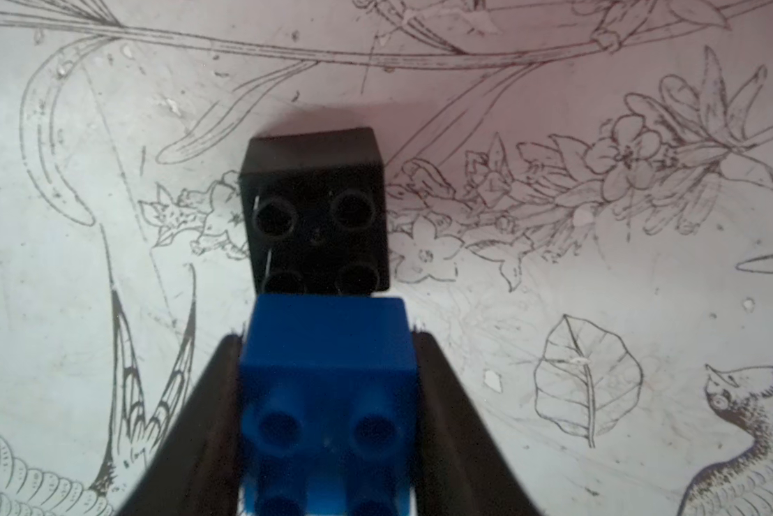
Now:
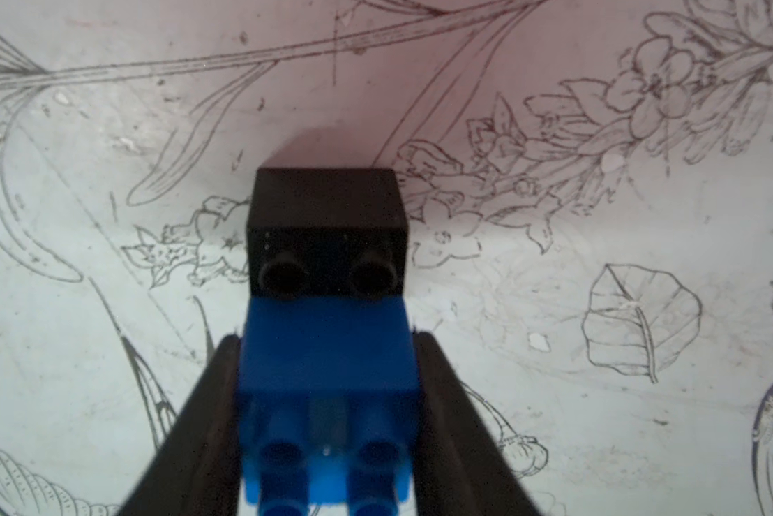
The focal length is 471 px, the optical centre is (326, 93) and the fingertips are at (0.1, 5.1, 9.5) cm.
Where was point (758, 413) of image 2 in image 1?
[682, 502]
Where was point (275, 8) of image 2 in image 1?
[328, 17]
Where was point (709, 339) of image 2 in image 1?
[645, 412]
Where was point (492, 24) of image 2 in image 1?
[502, 72]
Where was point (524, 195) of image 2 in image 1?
[503, 231]
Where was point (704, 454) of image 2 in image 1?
out of view
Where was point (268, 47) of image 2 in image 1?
[313, 48]
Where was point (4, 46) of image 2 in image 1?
out of view
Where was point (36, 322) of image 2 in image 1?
[38, 257]
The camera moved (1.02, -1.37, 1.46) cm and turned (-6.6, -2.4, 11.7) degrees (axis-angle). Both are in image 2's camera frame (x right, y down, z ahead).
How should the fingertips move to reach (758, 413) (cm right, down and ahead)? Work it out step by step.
In image 1: (682, 502)
Lens distortion: small, but non-square pixels can throw off triangulation
Depth by eye ≈ 15.2 cm
Right of the camera ≈ 14.0 cm
Down from the camera ≈ 9.7 cm
From the fingertips = (right, down, depth) − fingertips = (14.0, 9.7, 15.2) − (0.1, 5.1, 9.5) = (13.9, 4.6, 5.7) cm
If I closed now, would that point be between the fingertips? no
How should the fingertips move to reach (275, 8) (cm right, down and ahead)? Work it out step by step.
In image 1: (328, 17)
Lens distortion: small
With the camera's turn undone = (328, 17) rotated by (6.6, 2.4, -11.7) degrees = (326, -40)
Disparity in x = 326 − 275 = 51 px
Pixels from centre = 326 − 326 = 0 px
Depth = (focal length × move right − pixels from centre × move ahead) ÷ disparity = (471 × 1.02 − 0 × 1.46) ÷ 51 = (480.42 − 0) ÷ 51 = 480.42 ÷ 51 = 9.4 cm
Right of the camera = (x − centre x) × depth ÷ focal length = (275 − 326) × 9.4 ÷ 471 = -1.0 cm
Down from the camera = (y − centre y) × depth ÷ focal length = (8 − 93) × 9.4 ÷ 471 = -1.7 cm
From the fingertips = (right, down, depth) − fingertips = (-1.0, -1.7, 9.4) − (0.1, 5.1, 9.5) = (-1.1, -6.8, -0.1) cm
If I closed now, would that point be between the fingertips? no
